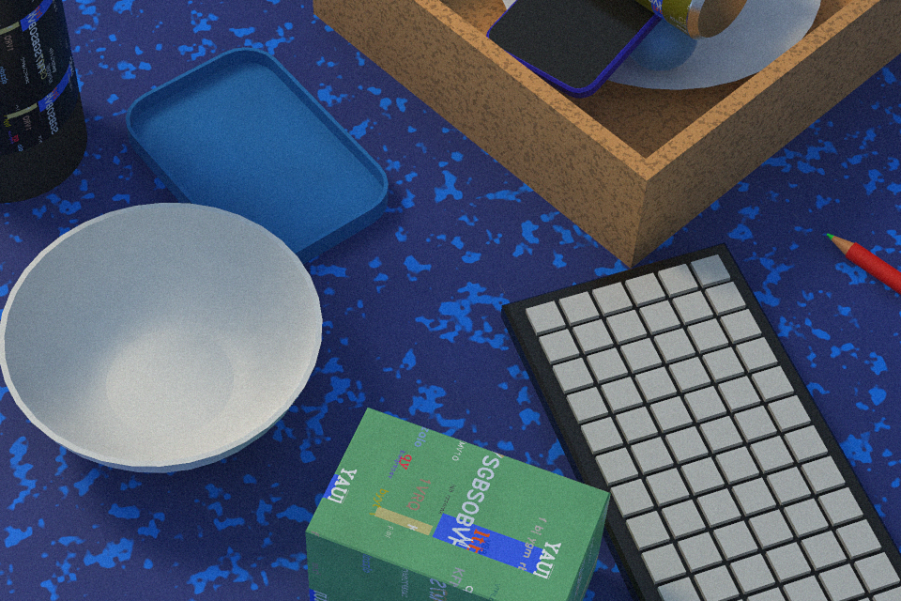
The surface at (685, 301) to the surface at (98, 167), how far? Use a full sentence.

distance from the surface at (685, 301) to the surface at (98, 167) is roughly 13.2 inches

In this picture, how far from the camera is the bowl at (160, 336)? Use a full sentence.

In this image, the depth of the bowl at (160, 336) is roughly 38.2 inches.

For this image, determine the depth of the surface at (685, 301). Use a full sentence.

In camera coordinates, the surface at (685, 301) has a depth of 38.6 inches.

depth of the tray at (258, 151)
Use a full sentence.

In this image, the depth of the tray at (258, 151) is roughly 41.3 inches.

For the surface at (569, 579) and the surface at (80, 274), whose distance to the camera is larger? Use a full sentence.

Measured from the camera, the farther of the surface at (569, 579) and the surface at (80, 274) is the surface at (80, 274).

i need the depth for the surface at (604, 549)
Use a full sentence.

The image puts the surface at (604, 549) at a depth of 35.9 inches.

